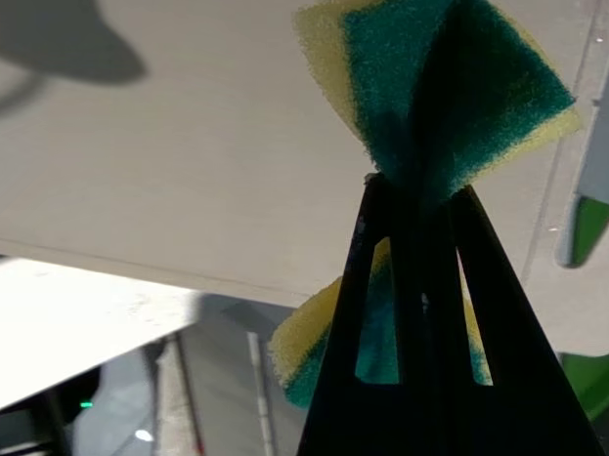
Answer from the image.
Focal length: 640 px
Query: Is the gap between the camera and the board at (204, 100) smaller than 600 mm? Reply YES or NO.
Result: YES.
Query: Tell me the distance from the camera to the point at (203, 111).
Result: 319 mm.
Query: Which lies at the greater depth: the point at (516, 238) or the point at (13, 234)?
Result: The point at (13, 234).
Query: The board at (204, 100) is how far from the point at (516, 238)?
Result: 166 mm.
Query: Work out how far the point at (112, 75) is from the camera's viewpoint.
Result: 320 mm.
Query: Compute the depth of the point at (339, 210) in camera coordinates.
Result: 325 mm.
